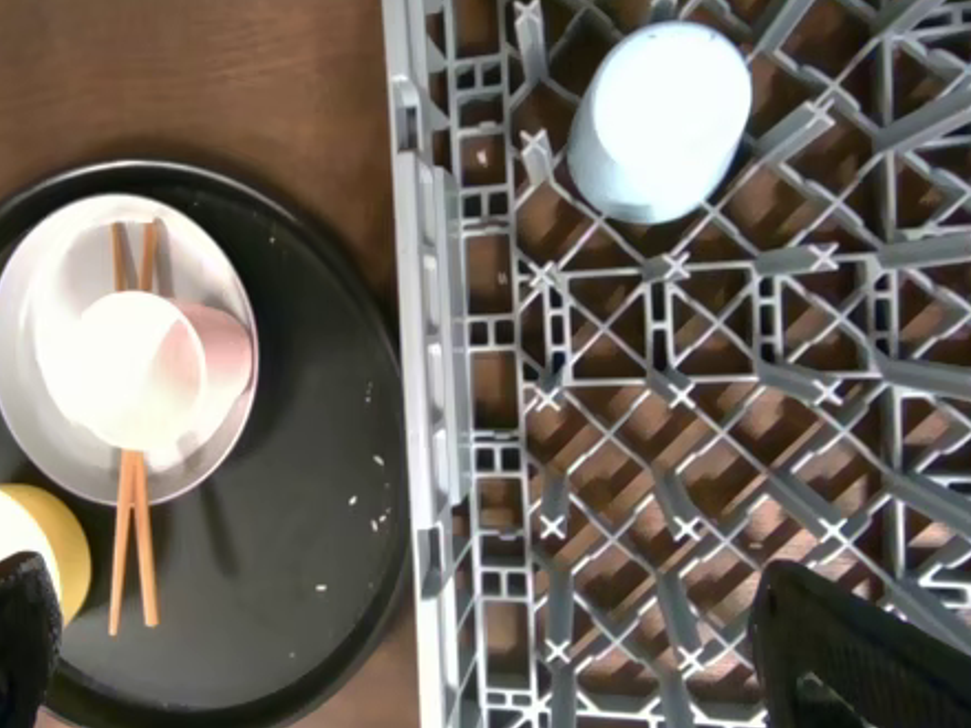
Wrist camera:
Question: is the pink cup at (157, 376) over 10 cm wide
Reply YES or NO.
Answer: NO

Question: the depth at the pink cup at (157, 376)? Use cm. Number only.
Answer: 35.0

